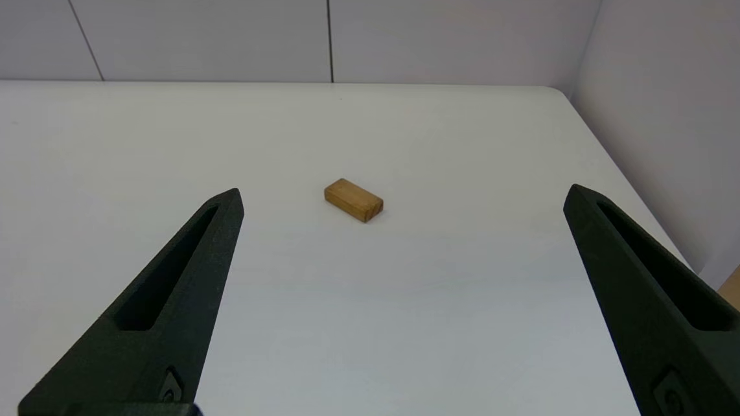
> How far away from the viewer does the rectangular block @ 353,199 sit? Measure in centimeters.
~41.8 centimeters.
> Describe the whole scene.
A small brown wooden block lies on a plain white tabletop, with pale grey panels behind and to the right of it. Two dark gripper fingers reach in from the left and right sides of the view. The rest of the visible tabletop is empty.
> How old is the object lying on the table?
Can't tell from the photo.
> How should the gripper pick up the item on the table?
Close the fingers gently on two opposite sides of the block, then lift it straight up.
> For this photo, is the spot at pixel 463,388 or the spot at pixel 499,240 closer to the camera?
The spot at pixel 463,388.
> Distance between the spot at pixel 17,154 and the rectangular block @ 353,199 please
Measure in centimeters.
~44.7 centimeters.
